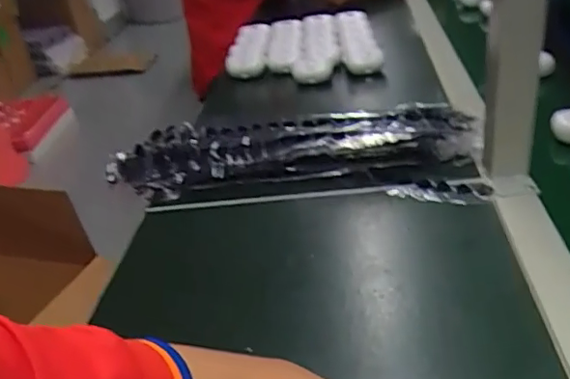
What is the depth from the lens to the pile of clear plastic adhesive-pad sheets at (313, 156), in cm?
58.0
